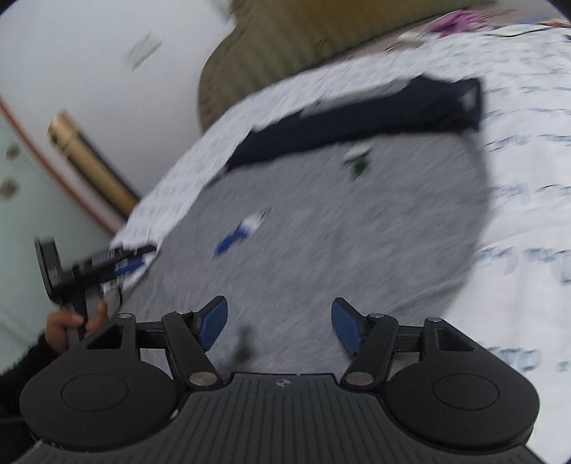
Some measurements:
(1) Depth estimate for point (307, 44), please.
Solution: It's roughly 0.902m from the lens.
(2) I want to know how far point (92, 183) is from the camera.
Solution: 0.868m from the camera.
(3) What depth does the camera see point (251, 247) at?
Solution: About 0.258m.
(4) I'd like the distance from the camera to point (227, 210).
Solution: It's about 0.340m away.
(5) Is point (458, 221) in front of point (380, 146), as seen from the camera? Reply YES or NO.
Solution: YES.
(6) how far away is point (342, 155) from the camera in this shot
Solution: About 0.286m from the camera.
